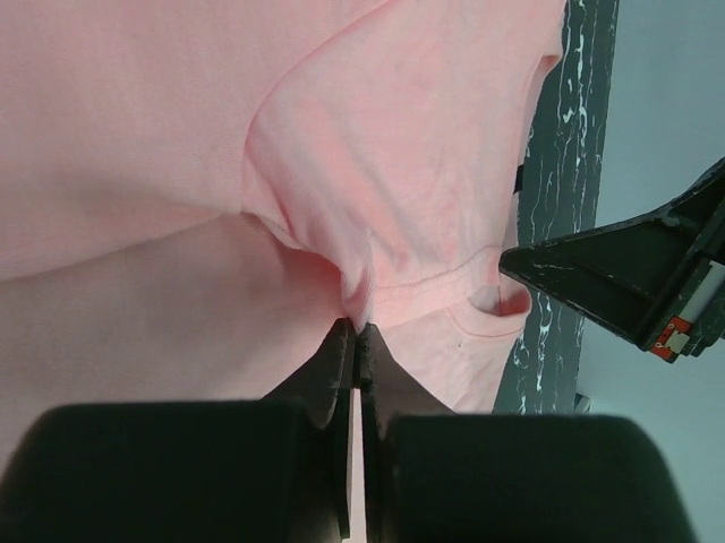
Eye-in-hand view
How far is pixel (x=553, y=281) from where the picture was taken?
0.241m
What's the camera's distance to pixel (x=16, y=281)?
0.092m
What's the distance to pixel (x=146, y=31) from the camera position?
0.099m
So how far is pixel (x=142, y=18) from pixel (x=553, y=281)?
0.218m
Can you tell me whether pixel (x=142, y=18) or pixel (x=400, y=17) is closer to the camera?
pixel (x=142, y=18)
Compare pixel (x=620, y=438) with pixel (x=52, y=77): which one is closer to the camera?
pixel (x=620, y=438)
Roughly how far is pixel (x=146, y=31) from pixel (x=400, y=17) in the actual scene?
0.089m
